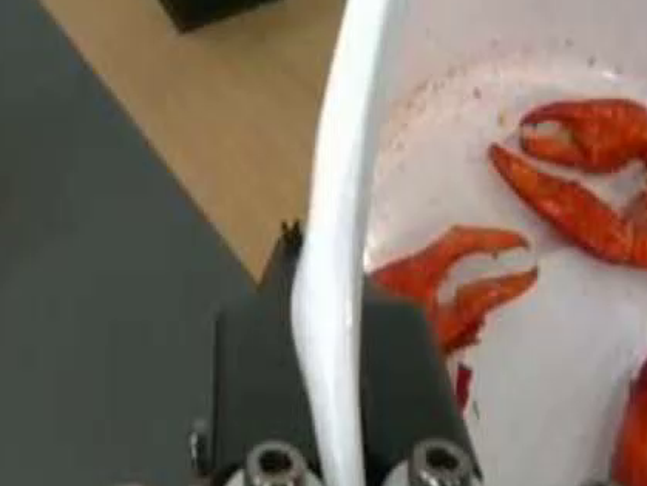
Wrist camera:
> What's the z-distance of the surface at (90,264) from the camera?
~49.6 cm
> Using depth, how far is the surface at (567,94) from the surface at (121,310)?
~35.3 cm
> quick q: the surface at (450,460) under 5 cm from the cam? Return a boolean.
False
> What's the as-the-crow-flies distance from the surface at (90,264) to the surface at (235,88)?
~19.3 cm
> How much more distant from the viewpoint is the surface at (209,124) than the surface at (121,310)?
~11.4 cm
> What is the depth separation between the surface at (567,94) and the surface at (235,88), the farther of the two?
~43.0 cm
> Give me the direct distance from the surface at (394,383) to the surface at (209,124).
~50.7 cm
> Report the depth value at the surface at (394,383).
~11.4 cm
